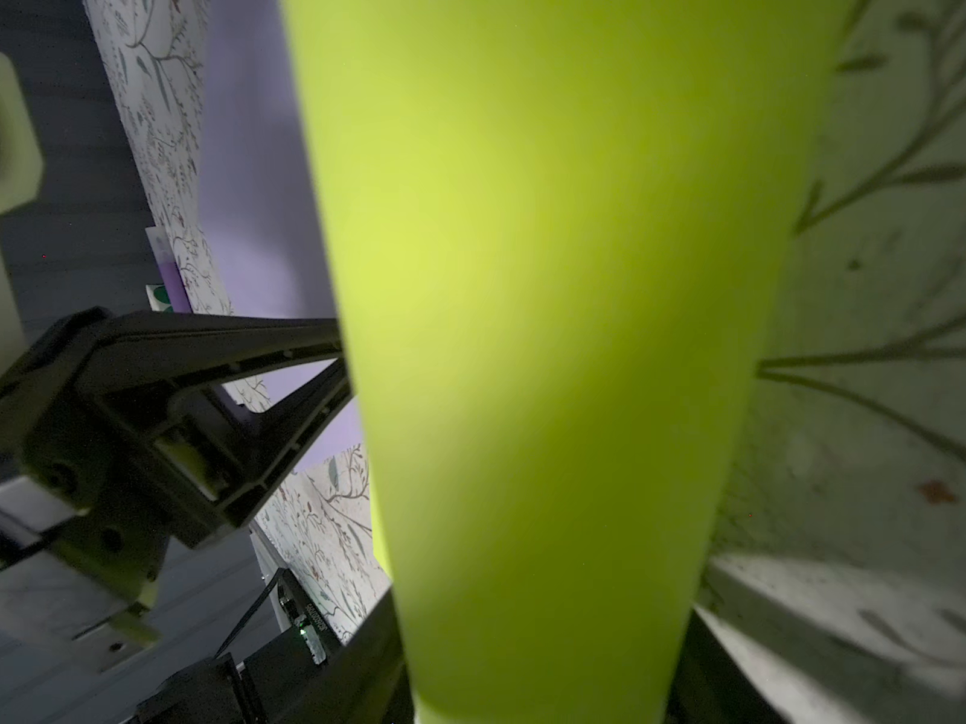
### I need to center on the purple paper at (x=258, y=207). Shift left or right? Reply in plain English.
For alignment with the purple paper at (x=258, y=207), the direction of travel is left.

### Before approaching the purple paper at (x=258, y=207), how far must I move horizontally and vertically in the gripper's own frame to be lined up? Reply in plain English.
Aligning the claw with the purple paper at (x=258, y=207) in the end effector's frame takes 152 millimeters left and 56 millimeters up.

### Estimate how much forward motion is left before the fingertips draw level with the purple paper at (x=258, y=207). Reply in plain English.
For the fingertips to be even with the purple paper at (x=258, y=207), the arm must advance 166 millimeters.

